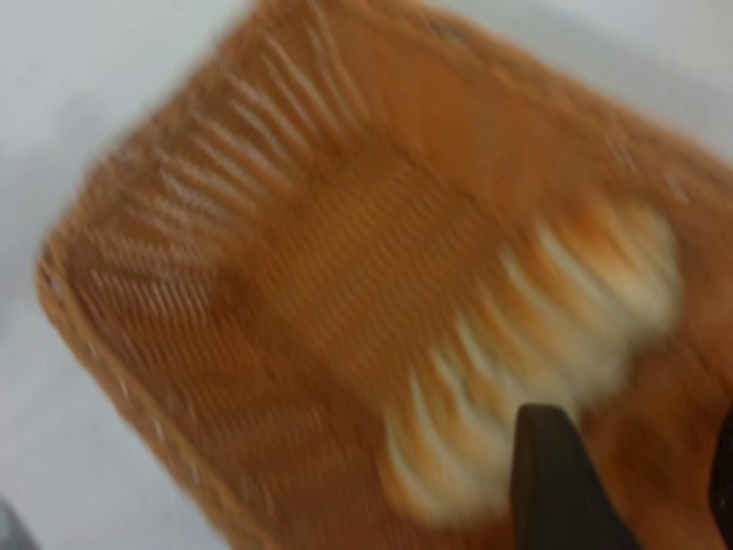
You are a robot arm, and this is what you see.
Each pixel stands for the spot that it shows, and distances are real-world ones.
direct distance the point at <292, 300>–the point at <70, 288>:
10.8 cm
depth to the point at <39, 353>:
44.0 cm
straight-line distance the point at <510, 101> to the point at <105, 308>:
19.5 cm
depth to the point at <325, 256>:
36.2 cm
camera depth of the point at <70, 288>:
30.8 cm
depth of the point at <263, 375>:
34.5 cm
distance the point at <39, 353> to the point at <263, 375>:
18.0 cm
